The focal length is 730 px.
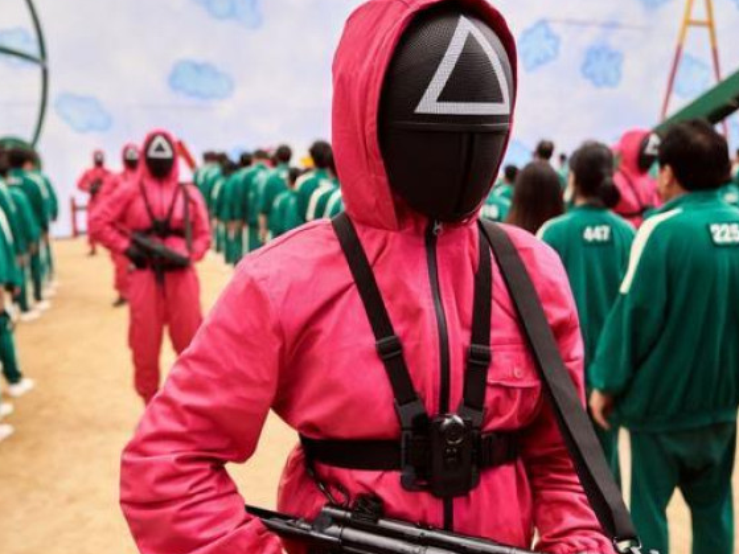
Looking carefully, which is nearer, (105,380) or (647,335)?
(647,335)

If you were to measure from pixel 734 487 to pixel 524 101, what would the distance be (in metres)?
13.2

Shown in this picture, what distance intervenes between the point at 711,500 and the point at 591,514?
157cm

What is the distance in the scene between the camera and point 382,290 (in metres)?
1.13

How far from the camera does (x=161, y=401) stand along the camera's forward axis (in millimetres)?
1096

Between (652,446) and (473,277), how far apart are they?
62.1 inches

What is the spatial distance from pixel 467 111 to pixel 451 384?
40cm

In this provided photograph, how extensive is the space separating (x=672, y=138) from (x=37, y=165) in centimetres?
845

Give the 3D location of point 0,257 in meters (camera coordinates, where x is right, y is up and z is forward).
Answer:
(-2.20, 0.12, 4.40)

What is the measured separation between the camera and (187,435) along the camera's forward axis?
1061mm

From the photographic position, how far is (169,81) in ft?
47.7

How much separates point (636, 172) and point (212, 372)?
13.4ft

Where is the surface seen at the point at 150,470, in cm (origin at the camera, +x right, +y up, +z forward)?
(-31, -27, 103)

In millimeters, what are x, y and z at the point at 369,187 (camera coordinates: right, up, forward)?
(0, 135, 1102)

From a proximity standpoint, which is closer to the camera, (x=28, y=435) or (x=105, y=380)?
(x=28, y=435)

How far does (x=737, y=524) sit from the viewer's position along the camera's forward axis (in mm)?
3539

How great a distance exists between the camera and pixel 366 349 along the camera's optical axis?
42.8 inches

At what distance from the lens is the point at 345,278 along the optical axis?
112 centimetres

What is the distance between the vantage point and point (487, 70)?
3.44 ft

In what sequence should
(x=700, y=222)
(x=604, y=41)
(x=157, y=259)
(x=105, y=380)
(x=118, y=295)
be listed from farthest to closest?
(x=604, y=41) > (x=118, y=295) > (x=105, y=380) > (x=157, y=259) > (x=700, y=222)

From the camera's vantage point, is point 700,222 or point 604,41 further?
point 604,41

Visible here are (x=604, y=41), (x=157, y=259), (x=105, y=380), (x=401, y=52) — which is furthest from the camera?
(x=604, y=41)

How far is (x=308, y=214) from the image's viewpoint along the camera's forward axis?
652cm
